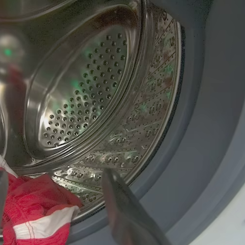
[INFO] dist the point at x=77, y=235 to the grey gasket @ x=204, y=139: 144 millimetres
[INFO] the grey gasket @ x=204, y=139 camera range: 176 millimetres
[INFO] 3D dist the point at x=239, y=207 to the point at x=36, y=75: 382 millimetres
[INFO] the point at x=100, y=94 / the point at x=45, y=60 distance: 125 millimetres
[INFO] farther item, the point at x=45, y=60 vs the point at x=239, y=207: The point at x=45, y=60
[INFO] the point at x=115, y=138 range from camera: 467 millimetres
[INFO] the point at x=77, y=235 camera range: 220 millimetres
